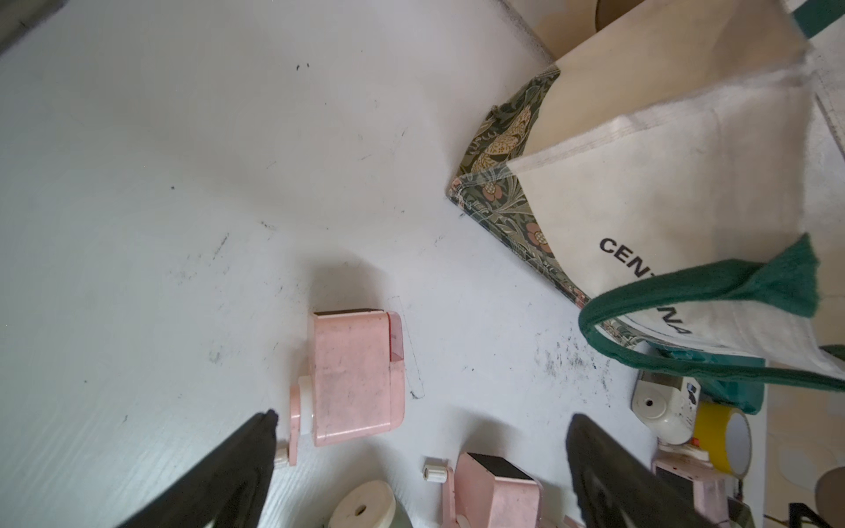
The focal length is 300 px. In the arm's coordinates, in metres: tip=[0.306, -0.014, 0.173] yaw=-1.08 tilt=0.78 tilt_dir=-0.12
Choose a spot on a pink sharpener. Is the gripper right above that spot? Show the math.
Pink sharpener: at (357, 379)
Going straight down, the gripper lands at: (338, 370)
Offset right in the picture ≈ 0.011 m
Offset up in the picture ≈ -0.006 m
Picture right, in the arm's axes = (cos(yaw), sin(yaw)) = (cos(-1.08), sin(-1.08)) = (0.471, -0.882)
Picture up, in the arm's axes = (-sin(yaw), cos(yaw)) = (0.882, 0.471)
Move = offset right × picture right + offset up × picture up = 0.011 × (0.471, -0.882) + (-0.006) × (0.882, 0.471) = (0.000, -0.013) m
New position = tip + move = (0.306, -0.014) + (0.000, -0.013) = (0.306, -0.027) m
Distance to move = √(0.000² + (-0.013)²) = 0.013 m
Lined up (within 0.02 m)? 0.013 < 0.02, so yes
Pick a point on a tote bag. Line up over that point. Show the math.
Tote bag: at (662, 205)
Going straight down, the gripper lands at: (338, 370)
Offset right in the picture ≈ 0.149 m
Offset up in the picture ≈ 0.090 m
Picture right, in the arm's axes = (cos(yaw), sin(yaw)) = (cos(-1.08), sin(-1.08)) = (0.471, -0.882)
Picture up, in the arm's axes = (-sin(yaw), cos(yaw)) = (0.882, 0.471)
Move = offset right × picture right + offset up × picture up = 0.149 × (0.471, -0.882) + 0.090 × (0.882, 0.471) = (0.150, -0.089) m
New position = tip + move = (0.306, -0.014) + (0.150, -0.089) = (0.456, -0.103) m
Distance to move = √(0.150² + (-0.089)²) = 0.174 m
Lined up before the move (within 0.02 m)? 0.174 ≥ 0.02, so no
